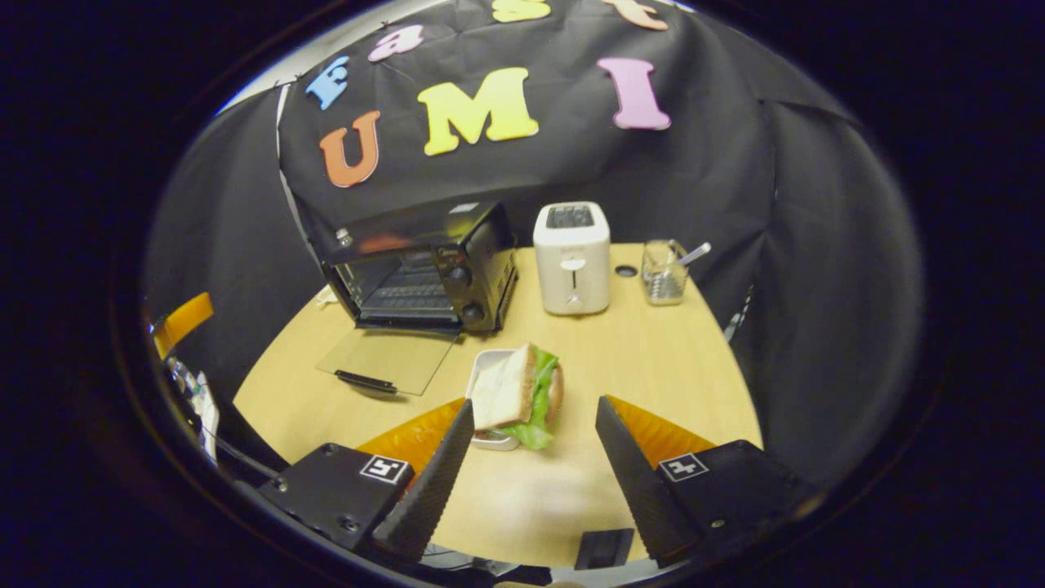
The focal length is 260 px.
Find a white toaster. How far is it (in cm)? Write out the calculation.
Position in the image: (571, 229)
Edge pixels: (537, 258), (608, 257)
Size in the image = √((608 − 537)² + (258 − 257)²) = 71 px
True size ≈ 11.6 cm
Depth = focal length × true size / size in the image = 260 × 11.6 / 71 = 42.5 cm
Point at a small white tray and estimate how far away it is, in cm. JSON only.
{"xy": [491, 356], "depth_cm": 36.1}
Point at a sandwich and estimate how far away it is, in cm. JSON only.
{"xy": [535, 389], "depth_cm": 23.2}
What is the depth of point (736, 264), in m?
0.667
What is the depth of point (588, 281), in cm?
41.9
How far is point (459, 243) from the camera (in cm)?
33.5
